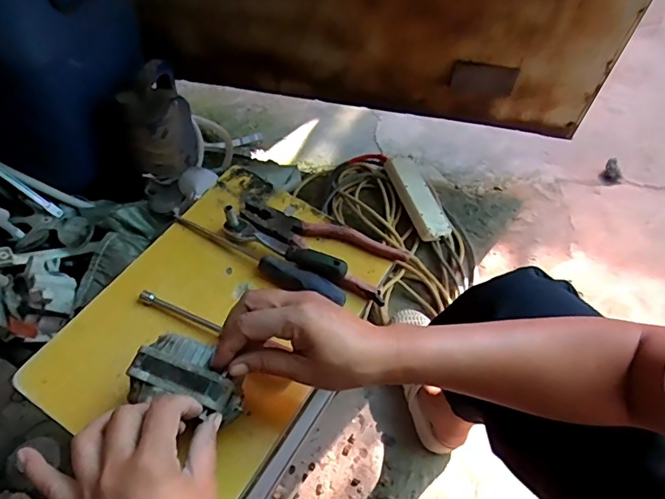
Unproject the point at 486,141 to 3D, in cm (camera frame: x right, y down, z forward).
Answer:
(41.4, -29.2, 131.2)

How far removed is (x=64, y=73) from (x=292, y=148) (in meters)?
0.566

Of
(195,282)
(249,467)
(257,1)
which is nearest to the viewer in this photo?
(249,467)

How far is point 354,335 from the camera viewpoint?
1.260 feet

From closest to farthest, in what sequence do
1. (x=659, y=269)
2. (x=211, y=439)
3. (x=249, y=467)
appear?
(x=211, y=439) → (x=249, y=467) → (x=659, y=269)

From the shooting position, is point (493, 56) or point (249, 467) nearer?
point (249, 467)

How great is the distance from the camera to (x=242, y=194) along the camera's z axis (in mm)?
587

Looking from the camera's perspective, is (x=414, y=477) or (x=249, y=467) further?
(x=414, y=477)

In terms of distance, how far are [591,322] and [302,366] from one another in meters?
0.242

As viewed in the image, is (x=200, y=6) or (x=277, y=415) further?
(x=200, y=6)

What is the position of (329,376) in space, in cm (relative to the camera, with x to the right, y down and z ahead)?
(-0.2, 9.7, 37.4)

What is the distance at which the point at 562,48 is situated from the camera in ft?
3.041

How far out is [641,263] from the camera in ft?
3.562

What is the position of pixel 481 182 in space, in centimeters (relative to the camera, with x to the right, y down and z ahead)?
(37.8, -17.0, 123.7)

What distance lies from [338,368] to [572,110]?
0.934 metres

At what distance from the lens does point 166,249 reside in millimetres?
537

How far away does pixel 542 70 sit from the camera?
969 mm

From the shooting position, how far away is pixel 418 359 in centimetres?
38.6

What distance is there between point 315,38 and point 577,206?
0.739 meters

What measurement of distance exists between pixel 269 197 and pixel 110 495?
36.8 cm

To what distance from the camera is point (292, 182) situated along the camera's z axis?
1081 millimetres

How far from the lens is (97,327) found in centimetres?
47.6

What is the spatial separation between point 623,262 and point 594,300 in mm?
117
